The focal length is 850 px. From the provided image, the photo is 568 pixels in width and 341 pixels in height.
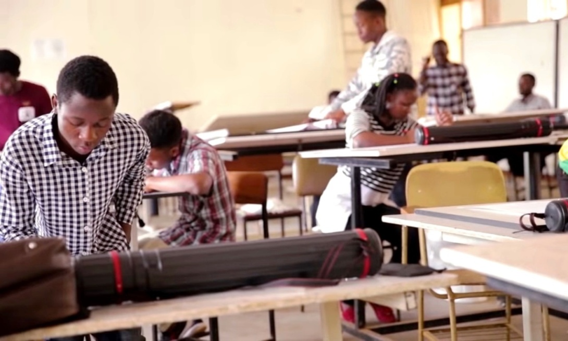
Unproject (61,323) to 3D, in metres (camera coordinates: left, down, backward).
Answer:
(0.35, 0.24, -1.35)

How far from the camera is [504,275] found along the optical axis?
137 cm

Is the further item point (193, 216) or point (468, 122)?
point (468, 122)

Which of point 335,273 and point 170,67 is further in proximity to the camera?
point 170,67

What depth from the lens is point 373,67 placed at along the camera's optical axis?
15.8 ft

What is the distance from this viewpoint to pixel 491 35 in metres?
9.91

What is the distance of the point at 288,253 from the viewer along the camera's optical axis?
154 centimetres

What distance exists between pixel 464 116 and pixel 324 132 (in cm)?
179

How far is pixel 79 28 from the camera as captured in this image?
948 centimetres

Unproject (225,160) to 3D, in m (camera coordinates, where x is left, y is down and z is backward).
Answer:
(0.30, -0.05, -4.40)

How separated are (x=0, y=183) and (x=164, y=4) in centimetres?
820

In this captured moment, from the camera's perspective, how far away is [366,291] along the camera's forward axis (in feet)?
4.84

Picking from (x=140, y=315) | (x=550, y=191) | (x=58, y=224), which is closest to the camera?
(x=140, y=315)

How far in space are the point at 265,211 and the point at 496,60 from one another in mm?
6875

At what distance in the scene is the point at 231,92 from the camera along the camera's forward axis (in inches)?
399

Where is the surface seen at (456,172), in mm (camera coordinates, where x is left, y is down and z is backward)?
(-667, 9, -3285)

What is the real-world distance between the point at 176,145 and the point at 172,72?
6638 mm

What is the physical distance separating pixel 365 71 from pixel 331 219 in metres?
1.29

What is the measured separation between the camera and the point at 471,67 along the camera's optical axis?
10.2 meters

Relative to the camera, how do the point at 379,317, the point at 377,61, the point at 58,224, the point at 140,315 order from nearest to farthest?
1. the point at 140,315
2. the point at 58,224
3. the point at 379,317
4. the point at 377,61

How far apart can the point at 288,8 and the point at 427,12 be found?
6.18 ft

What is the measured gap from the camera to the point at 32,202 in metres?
1.97

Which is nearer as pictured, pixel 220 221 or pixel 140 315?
pixel 140 315
